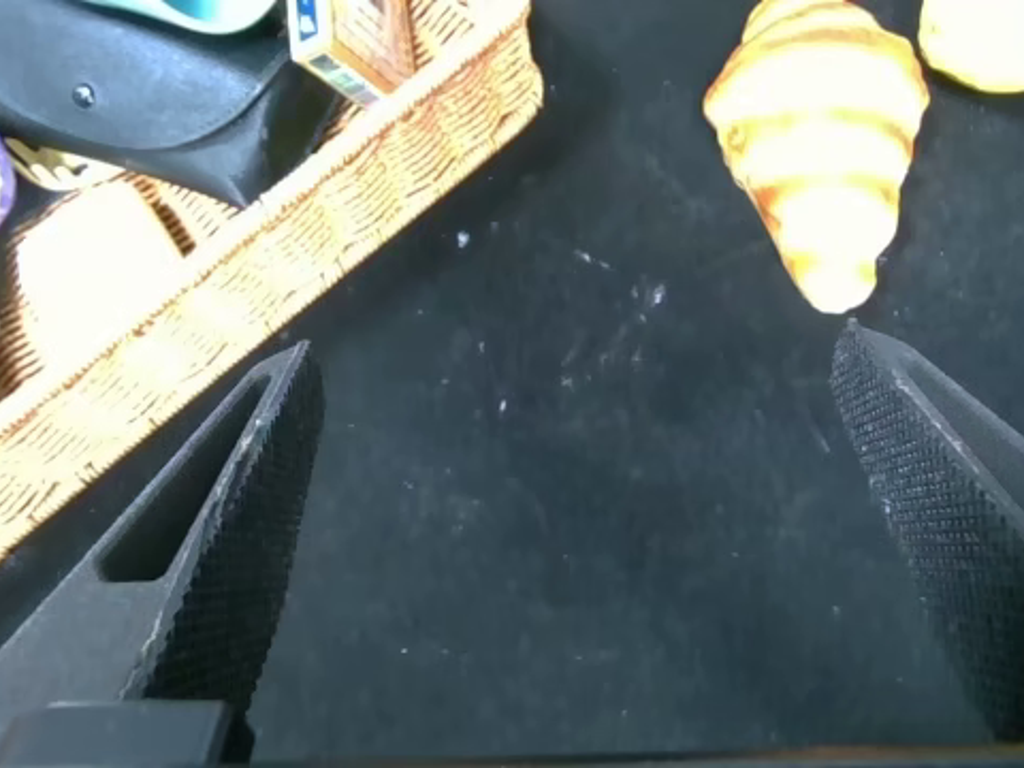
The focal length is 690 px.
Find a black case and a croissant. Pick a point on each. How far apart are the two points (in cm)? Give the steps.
Black case: at (182, 105), depth ≈ 28.1 cm
Croissant: at (818, 97), depth ≈ 26.0 cm
Difference in the image plane ≈ 25.2 cm
Depth difference = 28.1 - 26.0 = 2.1 cm
Straight-line distance = √(difference in the image plane² + depth difference²) = √(25.2² + 2.1²) = 25.3 cm
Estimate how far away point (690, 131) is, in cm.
31.3
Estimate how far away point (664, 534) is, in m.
0.26
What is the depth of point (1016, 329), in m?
0.27
